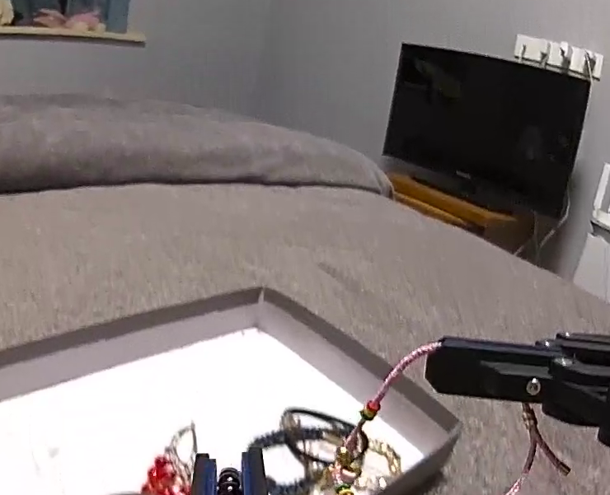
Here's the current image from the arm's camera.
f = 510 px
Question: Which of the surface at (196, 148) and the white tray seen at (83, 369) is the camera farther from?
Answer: the surface at (196, 148)

